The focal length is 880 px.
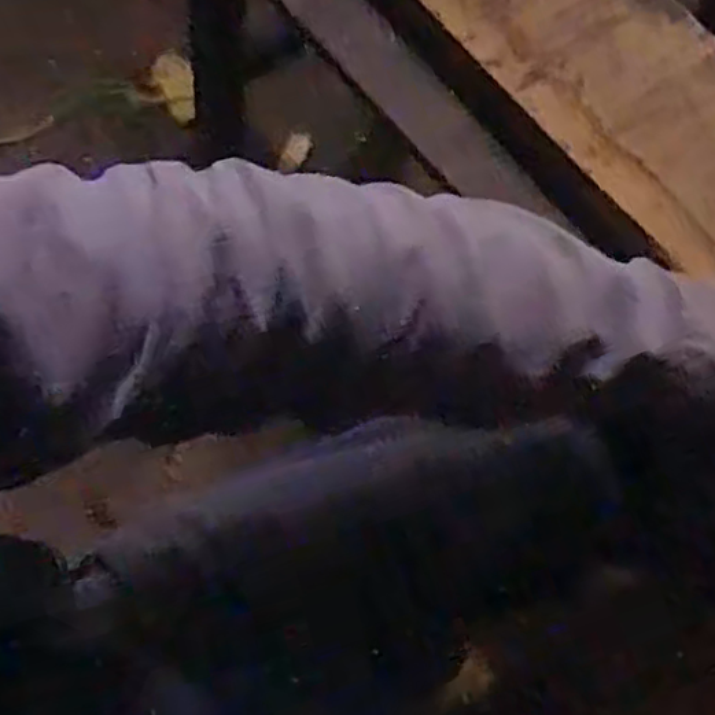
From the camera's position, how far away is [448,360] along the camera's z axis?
1.044 ft

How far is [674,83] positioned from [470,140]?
117mm

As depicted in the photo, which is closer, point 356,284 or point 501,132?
point 356,284

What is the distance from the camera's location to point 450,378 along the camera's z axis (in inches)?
12.61

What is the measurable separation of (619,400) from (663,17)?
0.258 m

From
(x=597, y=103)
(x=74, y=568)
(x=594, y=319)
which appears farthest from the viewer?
(x=597, y=103)

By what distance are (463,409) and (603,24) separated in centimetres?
27.6

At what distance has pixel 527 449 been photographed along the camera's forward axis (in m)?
0.336

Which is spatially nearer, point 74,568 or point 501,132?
point 74,568

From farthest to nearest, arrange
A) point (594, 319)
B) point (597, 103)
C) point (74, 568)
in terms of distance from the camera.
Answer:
1. point (597, 103)
2. point (594, 319)
3. point (74, 568)

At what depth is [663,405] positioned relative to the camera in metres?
0.338

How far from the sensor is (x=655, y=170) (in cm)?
44.7

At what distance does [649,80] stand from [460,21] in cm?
11.9

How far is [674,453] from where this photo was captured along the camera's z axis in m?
0.346

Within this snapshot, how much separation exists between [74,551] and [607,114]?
0.337m

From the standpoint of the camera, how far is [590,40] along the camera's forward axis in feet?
1.560

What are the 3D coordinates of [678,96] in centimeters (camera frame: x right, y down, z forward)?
(17.5, -14.2, 45.7)

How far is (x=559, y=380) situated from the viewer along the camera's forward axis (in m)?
0.327

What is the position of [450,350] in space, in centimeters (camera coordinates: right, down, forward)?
(3.4, -0.3, 31.7)

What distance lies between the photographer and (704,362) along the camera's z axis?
1.090 ft

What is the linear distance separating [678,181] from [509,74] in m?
0.111

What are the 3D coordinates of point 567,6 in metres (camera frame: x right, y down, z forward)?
(0.119, -0.200, 0.482)

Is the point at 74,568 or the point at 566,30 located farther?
the point at 566,30
